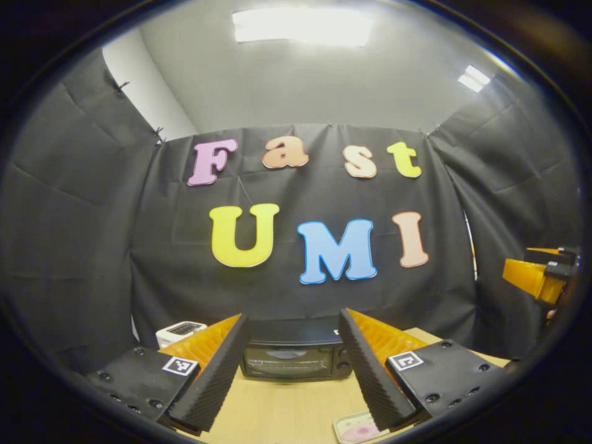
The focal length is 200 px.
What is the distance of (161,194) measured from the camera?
97.4cm

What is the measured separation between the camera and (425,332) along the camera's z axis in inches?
24.84

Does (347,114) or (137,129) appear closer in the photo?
(137,129)

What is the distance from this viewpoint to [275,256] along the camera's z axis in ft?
2.825

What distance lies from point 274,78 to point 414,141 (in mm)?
1850

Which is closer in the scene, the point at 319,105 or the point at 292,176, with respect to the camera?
the point at 292,176

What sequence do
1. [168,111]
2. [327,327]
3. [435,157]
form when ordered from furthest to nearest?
[168,111]
[435,157]
[327,327]

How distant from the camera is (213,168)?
3.490 feet

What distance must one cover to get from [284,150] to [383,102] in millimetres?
1939

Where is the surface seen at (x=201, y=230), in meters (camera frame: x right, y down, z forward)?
(-0.467, 0.046, 0.902)

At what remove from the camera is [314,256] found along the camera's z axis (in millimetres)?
859

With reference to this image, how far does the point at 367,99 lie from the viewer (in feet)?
6.349

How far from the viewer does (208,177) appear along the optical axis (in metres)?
1.027

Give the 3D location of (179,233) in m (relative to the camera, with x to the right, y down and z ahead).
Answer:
(-0.598, 0.065, 0.889)

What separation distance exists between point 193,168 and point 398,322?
1490 mm

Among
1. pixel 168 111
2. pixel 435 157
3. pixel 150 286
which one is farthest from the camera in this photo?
pixel 168 111

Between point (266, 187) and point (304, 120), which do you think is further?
point (304, 120)

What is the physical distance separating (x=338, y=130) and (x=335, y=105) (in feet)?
4.741

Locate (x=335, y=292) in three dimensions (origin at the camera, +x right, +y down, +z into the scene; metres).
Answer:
(0.177, 0.350, 0.802)

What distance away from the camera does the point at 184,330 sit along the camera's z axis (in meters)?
0.551

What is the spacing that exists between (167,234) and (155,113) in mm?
1848

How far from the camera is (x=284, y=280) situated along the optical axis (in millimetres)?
825

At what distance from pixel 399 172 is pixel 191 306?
4.472ft
